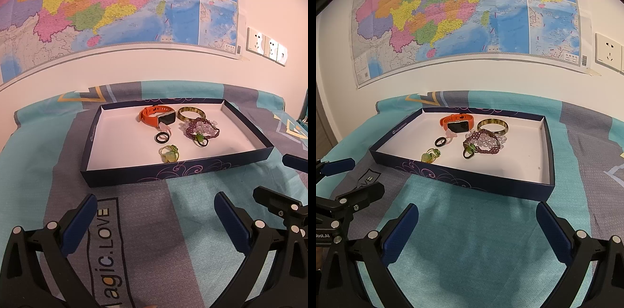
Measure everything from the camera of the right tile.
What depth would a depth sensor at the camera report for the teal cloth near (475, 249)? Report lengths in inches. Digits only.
4.7
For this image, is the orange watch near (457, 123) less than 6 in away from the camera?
no
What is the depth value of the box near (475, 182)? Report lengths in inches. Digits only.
6.5
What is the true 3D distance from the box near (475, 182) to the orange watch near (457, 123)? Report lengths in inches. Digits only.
5.7
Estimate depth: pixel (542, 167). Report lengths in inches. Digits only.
7.6
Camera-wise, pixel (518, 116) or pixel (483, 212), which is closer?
pixel (483, 212)
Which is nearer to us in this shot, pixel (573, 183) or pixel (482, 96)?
pixel (573, 183)
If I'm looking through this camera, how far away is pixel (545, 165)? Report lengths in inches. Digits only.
7.5
